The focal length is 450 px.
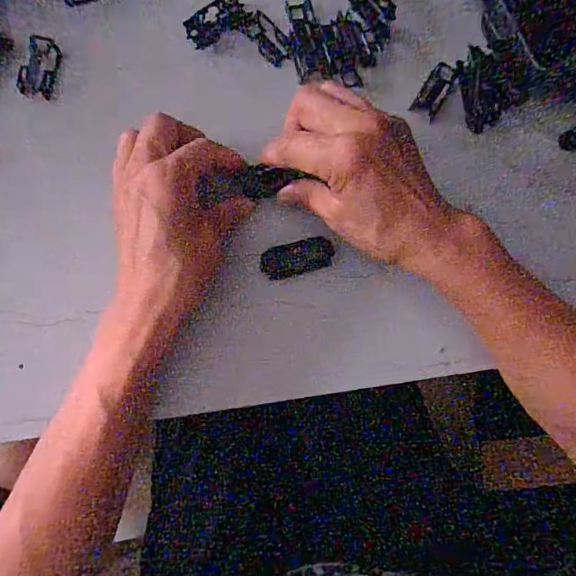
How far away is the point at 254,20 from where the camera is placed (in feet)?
1.080

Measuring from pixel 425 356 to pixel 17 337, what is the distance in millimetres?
313

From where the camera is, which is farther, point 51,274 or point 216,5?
point 51,274

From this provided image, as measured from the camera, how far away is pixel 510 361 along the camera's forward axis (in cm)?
32.2

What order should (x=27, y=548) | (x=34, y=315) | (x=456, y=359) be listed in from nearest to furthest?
(x=27, y=548) < (x=456, y=359) < (x=34, y=315)

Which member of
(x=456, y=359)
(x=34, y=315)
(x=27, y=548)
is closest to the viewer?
(x=27, y=548)

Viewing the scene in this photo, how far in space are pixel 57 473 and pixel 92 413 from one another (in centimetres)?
3.7

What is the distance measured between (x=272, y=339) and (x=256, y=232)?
7.5 cm

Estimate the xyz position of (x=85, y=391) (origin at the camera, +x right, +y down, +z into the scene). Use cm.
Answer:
(-11.5, 5.8, 25.4)

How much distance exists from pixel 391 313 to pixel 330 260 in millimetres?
58

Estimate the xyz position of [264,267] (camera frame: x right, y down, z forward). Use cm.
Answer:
(-1.6, -1.4, 30.7)

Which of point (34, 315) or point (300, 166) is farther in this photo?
point (34, 315)

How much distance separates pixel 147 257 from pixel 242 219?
75 mm

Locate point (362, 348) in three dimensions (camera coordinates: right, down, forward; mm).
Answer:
(54, 44, 325)

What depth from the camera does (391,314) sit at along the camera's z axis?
323 millimetres

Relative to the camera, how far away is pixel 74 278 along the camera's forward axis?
0.374 metres

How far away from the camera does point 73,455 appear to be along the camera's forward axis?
24.8cm

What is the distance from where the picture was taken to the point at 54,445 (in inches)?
10.01

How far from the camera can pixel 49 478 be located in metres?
0.247

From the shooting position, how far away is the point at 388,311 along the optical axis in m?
0.323

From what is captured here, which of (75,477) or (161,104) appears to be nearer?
(75,477)

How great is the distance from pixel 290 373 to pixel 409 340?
8.9 cm

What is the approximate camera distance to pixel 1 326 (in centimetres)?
34.3
